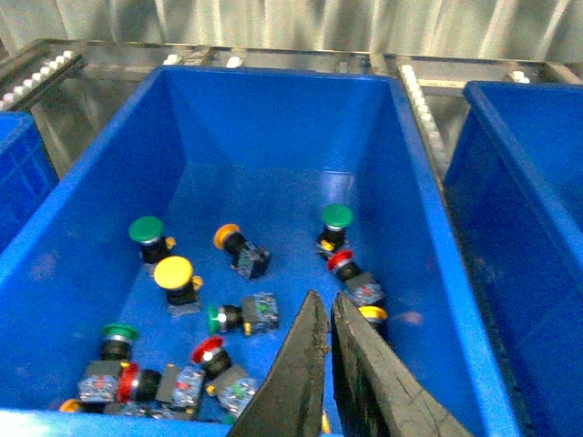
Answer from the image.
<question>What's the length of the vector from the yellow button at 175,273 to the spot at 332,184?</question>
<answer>321 millimeters.</answer>
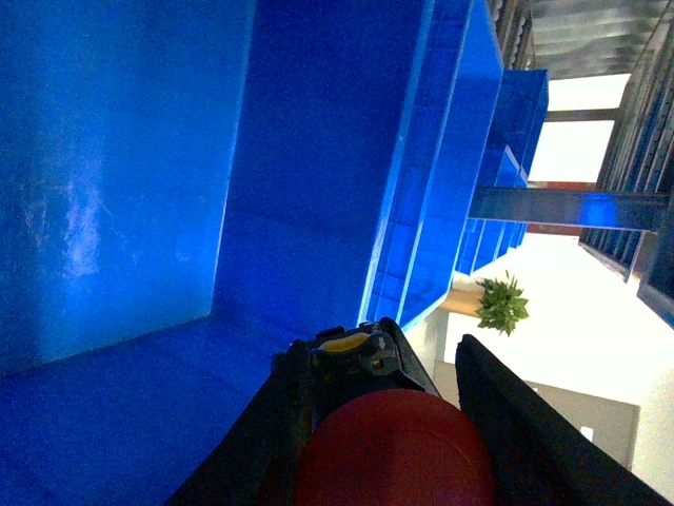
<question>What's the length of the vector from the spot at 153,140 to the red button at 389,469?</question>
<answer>346 millimeters.</answer>
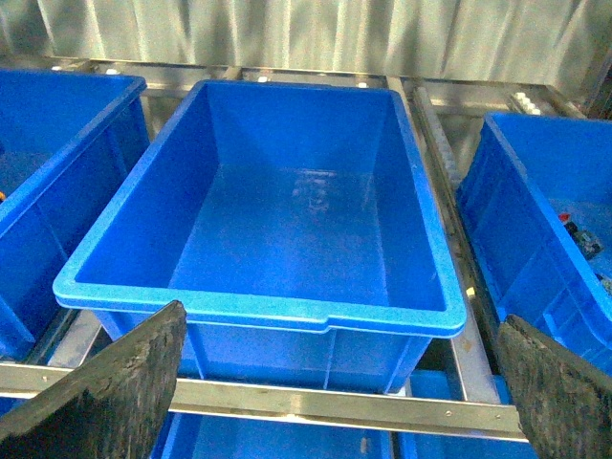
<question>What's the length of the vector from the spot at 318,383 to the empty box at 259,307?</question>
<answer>159 millimeters.</answer>
